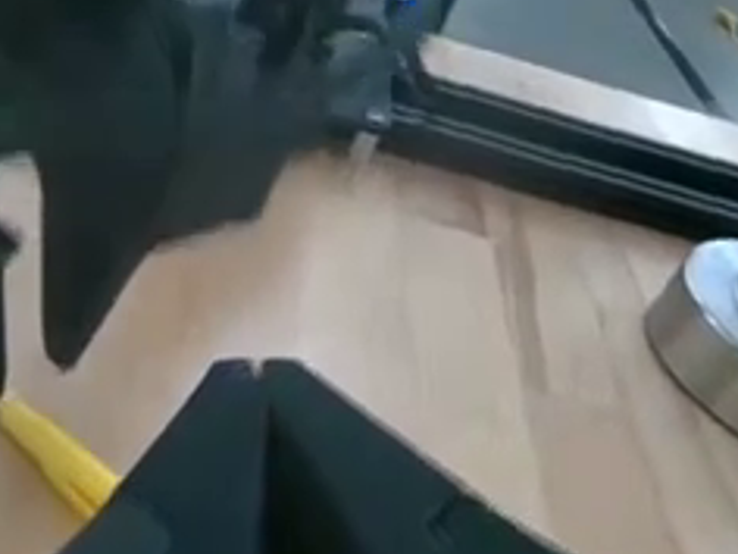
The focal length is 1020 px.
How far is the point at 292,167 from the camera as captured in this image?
0.512 m

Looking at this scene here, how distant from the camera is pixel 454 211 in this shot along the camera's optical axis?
0.532 m

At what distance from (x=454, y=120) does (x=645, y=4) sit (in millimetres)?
3399

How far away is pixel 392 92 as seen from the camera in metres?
0.558

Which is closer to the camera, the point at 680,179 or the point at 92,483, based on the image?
the point at 92,483

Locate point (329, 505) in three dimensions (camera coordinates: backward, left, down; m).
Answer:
(-0.079, 0.003, 0.018)

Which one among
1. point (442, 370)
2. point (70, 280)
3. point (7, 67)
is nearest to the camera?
point (7, 67)

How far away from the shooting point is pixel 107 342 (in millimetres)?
363

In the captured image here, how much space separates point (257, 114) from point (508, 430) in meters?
0.217

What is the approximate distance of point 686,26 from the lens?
3667mm

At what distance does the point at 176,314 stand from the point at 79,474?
0.102 meters

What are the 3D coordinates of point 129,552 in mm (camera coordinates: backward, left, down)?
(-66, 16, 18)

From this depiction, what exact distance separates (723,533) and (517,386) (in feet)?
0.293

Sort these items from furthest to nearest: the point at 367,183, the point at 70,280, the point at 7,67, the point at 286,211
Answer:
the point at 367,183 → the point at 286,211 → the point at 70,280 → the point at 7,67

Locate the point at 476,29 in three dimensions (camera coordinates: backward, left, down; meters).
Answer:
(-3.070, -0.299, -0.724)

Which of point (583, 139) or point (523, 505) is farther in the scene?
point (583, 139)

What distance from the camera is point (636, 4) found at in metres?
3.721

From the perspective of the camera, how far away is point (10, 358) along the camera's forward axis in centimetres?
33.7

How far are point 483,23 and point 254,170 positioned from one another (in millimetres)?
2977

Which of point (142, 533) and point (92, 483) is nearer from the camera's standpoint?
point (142, 533)

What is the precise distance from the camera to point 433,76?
598 millimetres

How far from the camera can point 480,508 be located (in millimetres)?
79

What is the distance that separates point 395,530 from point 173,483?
1.7cm
